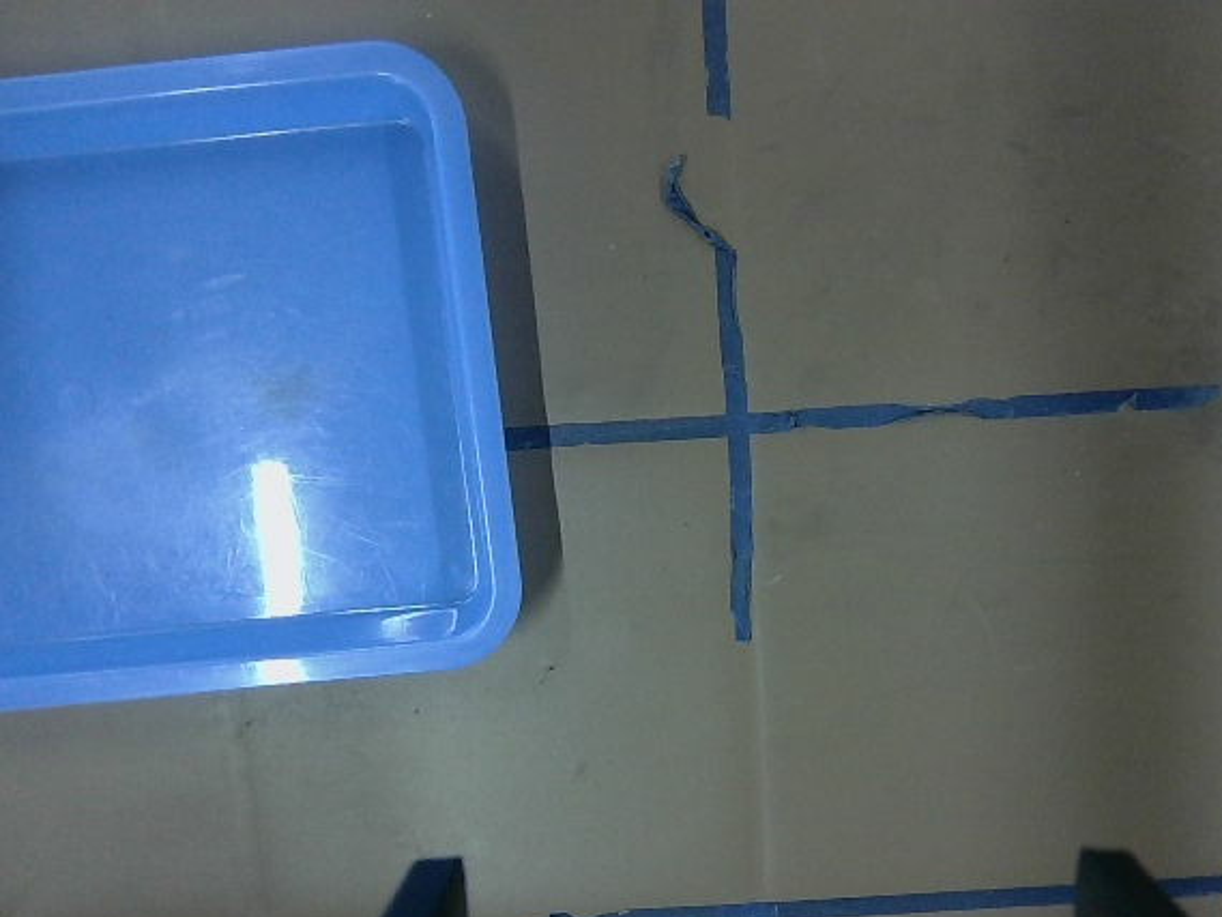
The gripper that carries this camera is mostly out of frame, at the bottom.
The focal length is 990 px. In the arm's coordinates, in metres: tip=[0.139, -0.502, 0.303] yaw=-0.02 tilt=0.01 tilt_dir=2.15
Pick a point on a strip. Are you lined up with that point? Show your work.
Strip: at (718, 54)
Spot straight below the gripper: (723, 584)
Offset right in the picture ~ 0.000 m
Offset up in the picture ~ 0.234 m
Picture right, in the arm's axes = (cos(yaw), sin(yaw)) = (cos(-0.02), sin(-0.02)) = (1.000, -0.020)
Picture up, in the arm's axes = (-sin(yaw), cos(yaw)) = (0.020, 1.000)
Move = offset right * picture right + offset up * picture up = 0.000 * (1.000, -0.020) + 0.234 * (0.020, 1.000) = (0.005, 0.234) m
Goal = tip + move = (0.139, -0.502) + (0.005, 0.234) = (0.144, -0.268) m
Distance to move = sqrt(0.005**2 + 0.234**2) = 0.234 m
Lined up (within 0.02 m)? 0.234 >= 0.02, so no
